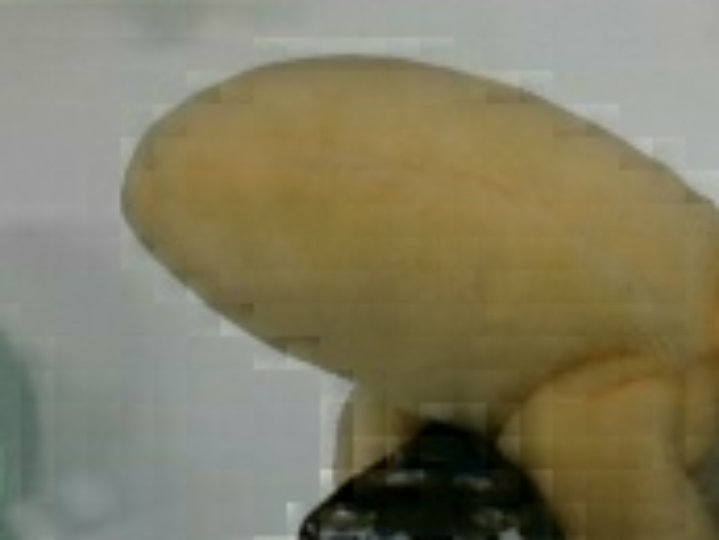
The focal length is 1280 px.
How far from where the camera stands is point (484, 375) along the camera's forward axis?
5.71 inches

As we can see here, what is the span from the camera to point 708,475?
0.465 feet

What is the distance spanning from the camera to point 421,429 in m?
0.15

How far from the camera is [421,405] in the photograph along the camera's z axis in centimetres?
15.0

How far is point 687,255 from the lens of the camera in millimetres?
145

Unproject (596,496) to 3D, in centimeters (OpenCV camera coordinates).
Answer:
(2.4, 2.3, 13.4)

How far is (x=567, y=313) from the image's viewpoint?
14.2 centimetres

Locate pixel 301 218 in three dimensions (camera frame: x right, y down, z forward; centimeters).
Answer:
(-0.7, -0.6, 14.6)

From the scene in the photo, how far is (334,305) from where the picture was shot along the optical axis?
147mm

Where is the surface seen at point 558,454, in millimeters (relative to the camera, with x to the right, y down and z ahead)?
(21, 19, 136)

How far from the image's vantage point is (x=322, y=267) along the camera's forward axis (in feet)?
0.48

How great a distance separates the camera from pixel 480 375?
0.14 m
